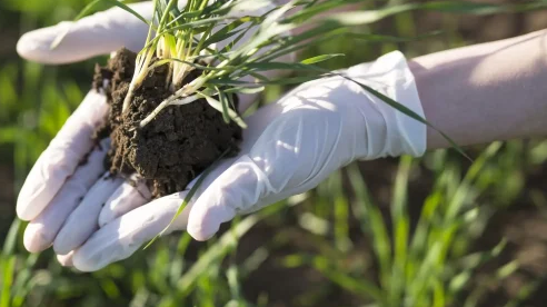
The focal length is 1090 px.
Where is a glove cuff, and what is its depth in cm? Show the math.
Location: (394, 118)
Edge pixels: (380, 57), (406, 154)
Apparent size = √((406 - 380)² + (154 - 57)²) = 100 px
Real size ≈ 5.7 cm
Distance from the camera = focal length · real size / apparent size = 1090 · 5.7 / 100 = 62.1 cm
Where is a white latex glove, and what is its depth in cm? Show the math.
Location: (235, 184)
Edge pixels: (21, 190), (421, 110)
Apparent size = √((421 - 21)² + (190 - 110)²) = 408 px
Real size ≈ 23.4 cm
Distance from the camera = focal length · real size / apparent size = 1090 · 23.4 / 408 = 62.5 cm
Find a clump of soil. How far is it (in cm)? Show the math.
Location: (163, 134)
Edge pixels: (95, 77), (207, 167)
Apparent size = √((207 - 95)² + (167 - 77)²) = 144 px
Real size ≈ 8.2 cm
Distance from the camera = focal length · real size / apparent size = 1090 · 8.2 / 144 = 62.1 cm
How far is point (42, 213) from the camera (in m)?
0.637
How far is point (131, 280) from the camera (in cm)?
72.9
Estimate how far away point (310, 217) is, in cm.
77.9
